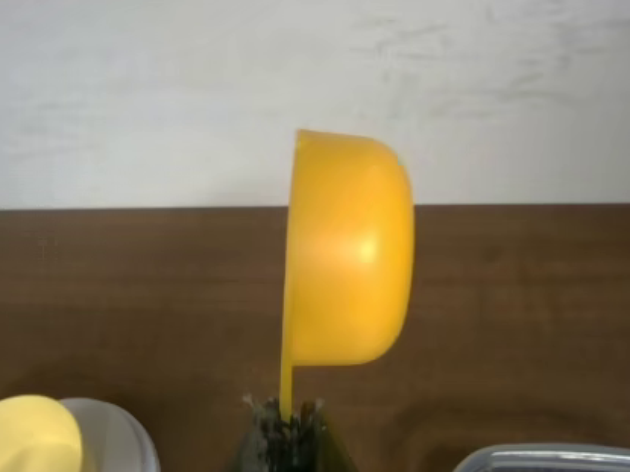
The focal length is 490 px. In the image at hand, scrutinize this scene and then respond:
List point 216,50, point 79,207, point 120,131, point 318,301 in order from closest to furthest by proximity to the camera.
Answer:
point 318,301, point 216,50, point 120,131, point 79,207

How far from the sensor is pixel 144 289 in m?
0.513

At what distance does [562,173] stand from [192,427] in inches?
16.84

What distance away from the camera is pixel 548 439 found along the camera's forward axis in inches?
14.48

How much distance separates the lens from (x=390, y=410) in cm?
39.6

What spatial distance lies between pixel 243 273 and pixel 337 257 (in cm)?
42.7

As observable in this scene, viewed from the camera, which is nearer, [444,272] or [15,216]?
[444,272]

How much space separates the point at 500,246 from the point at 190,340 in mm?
319

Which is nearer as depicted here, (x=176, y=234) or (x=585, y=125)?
(x=585, y=125)

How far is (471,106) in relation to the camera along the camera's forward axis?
462 millimetres

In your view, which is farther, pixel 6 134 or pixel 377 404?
pixel 6 134

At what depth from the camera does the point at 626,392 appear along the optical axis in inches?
15.22

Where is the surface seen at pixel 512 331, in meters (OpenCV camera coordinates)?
(0.172, 0.083, 0.434)

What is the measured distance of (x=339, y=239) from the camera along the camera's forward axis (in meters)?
0.094

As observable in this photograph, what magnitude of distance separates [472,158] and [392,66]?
13.1 cm

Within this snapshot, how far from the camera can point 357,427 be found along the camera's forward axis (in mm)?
389

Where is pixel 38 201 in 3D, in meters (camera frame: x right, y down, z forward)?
(-0.352, -0.044, 0.613)

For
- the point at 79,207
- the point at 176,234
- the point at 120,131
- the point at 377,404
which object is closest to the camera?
the point at 377,404

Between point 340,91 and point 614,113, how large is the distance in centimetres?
24.6

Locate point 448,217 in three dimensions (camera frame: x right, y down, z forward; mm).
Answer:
(143, -19, 536)

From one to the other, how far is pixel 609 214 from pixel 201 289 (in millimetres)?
427

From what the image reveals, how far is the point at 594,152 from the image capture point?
48.4cm

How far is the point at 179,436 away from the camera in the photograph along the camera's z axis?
39.8 centimetres
